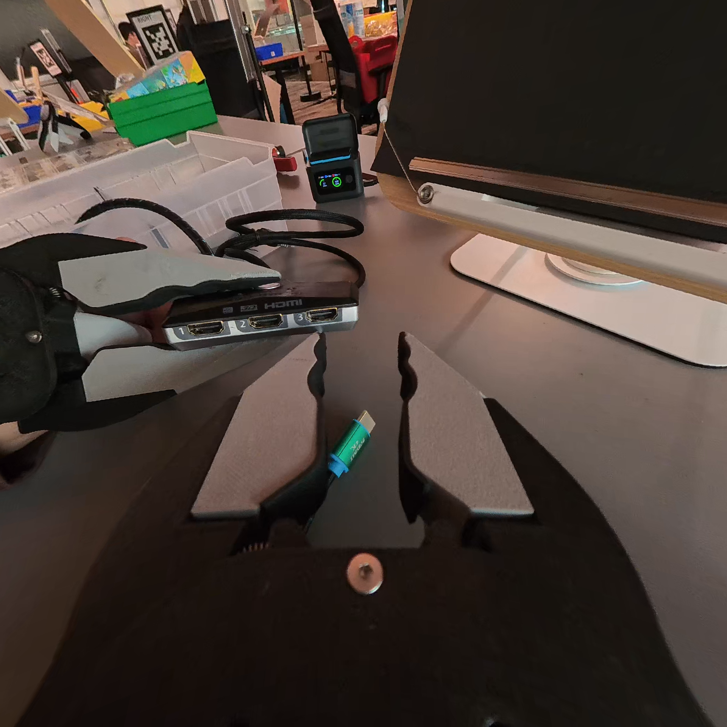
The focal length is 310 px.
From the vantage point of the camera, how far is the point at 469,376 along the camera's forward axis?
22.0 cm

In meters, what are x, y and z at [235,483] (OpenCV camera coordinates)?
(-0.029, 0.027, 0.068)

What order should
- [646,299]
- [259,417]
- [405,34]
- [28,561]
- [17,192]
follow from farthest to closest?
[17,192]
[646,299]
[405,34]
[28,561]
[259,417]

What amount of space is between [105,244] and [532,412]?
256mm

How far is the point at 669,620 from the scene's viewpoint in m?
0.127

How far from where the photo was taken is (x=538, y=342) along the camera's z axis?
232 mm

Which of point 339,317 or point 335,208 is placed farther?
point 335,208

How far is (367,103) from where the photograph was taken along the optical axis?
213.4cm

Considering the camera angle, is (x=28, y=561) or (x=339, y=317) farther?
(x=28, y=561)

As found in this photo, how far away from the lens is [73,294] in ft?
0.483

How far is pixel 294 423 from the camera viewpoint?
8.4 centimetres

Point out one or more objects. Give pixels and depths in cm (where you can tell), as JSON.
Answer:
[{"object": "green HDMI plug", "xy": [352, 444], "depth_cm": 18.2}, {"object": "switch", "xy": [267, 314], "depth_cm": 14.0}, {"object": "green box", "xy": [161, 112], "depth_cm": 89.3}, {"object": "clear plastic bin", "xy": [157, 184]}, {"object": "coiled black cable", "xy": [295, 232]}, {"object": "lit screen", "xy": [331, 182], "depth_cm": 43.0}]

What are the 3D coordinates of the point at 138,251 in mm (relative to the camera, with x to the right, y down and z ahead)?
(-111, -55, 151)

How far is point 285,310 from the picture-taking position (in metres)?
0.141

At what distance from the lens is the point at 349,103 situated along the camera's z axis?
225.1cm

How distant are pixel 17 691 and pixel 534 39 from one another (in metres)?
0.409

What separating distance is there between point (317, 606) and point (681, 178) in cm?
20.9

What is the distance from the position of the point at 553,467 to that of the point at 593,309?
227 millimetres
